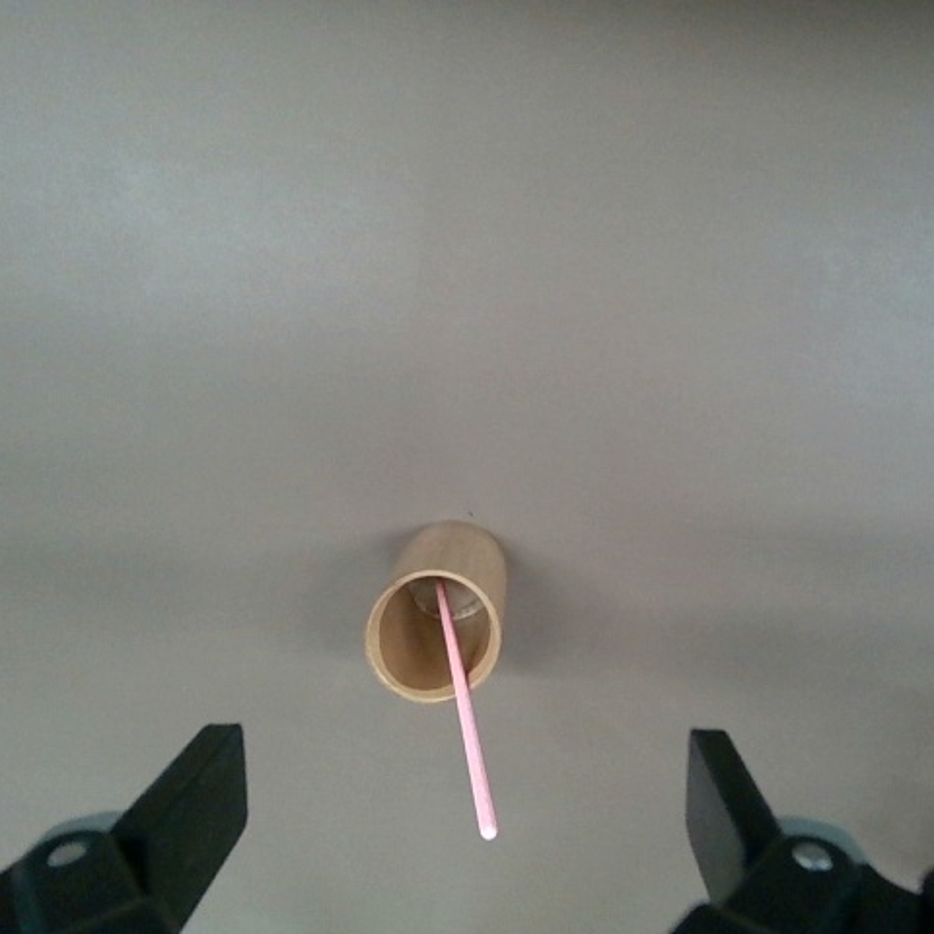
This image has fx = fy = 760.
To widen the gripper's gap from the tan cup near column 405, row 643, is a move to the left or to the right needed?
right
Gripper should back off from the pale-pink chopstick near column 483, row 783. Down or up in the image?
up
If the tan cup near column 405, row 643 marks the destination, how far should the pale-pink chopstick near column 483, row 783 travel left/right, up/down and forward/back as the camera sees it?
left by 2.2in, up by 1.8in, forward by 4.2in
